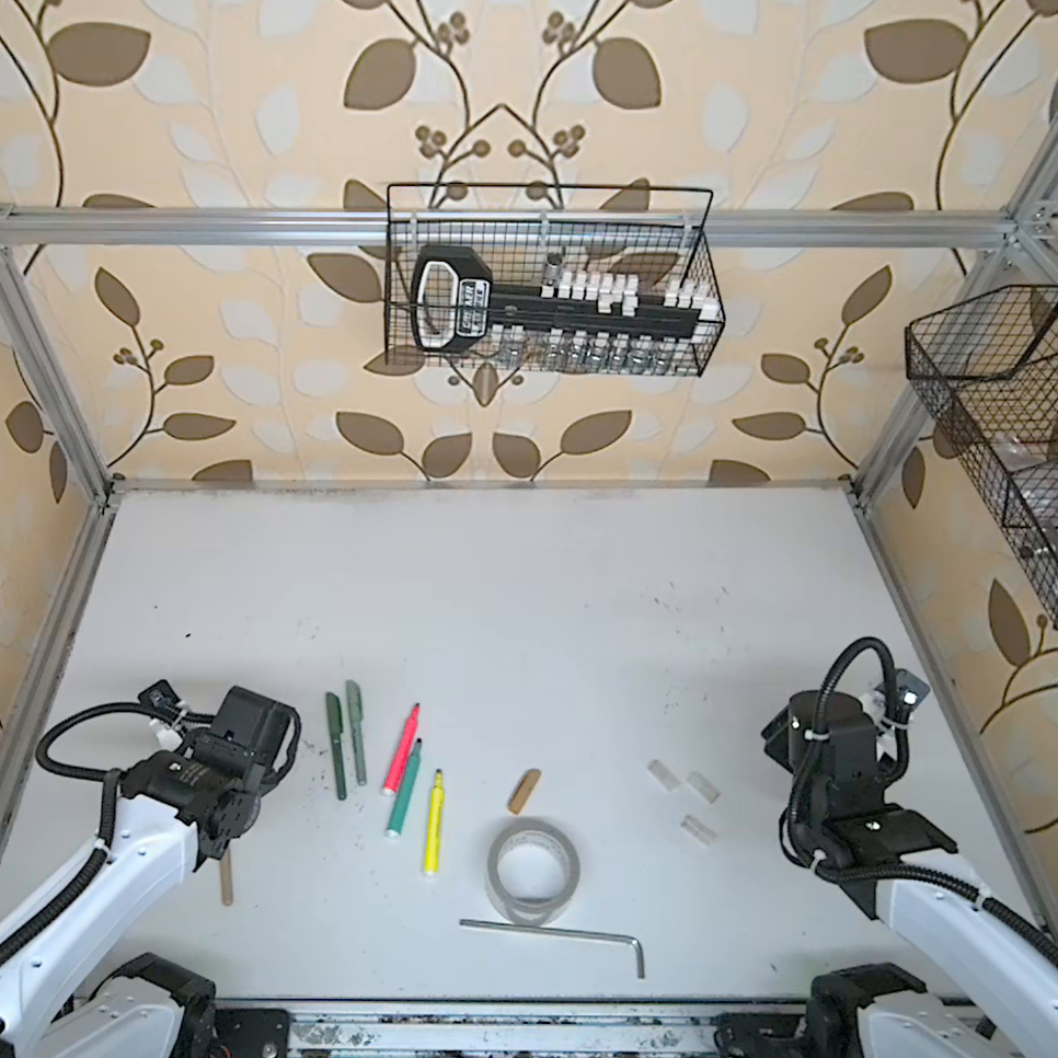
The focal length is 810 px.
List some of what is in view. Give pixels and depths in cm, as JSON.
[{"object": "metal hex key", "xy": [561, 932], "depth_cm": 82.3}, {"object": "teal highlighter pen", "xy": [413, 766], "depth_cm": 93.8}, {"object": "black socket holder tool", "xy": [457, 306], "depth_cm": 85.2}, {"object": "clear tape roll", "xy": [535, 870], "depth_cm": 86.3}, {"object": "yellow highlighter pen", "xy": [434, 826], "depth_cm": 89.0}, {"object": "pink highlighter pen", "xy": [394, 774], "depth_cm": 92.4}]
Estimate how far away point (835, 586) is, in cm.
110.9
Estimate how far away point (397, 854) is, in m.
0.879
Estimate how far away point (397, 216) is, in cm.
92.1
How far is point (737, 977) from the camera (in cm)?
79.8
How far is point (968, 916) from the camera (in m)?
0.530
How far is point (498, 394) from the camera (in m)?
1.137
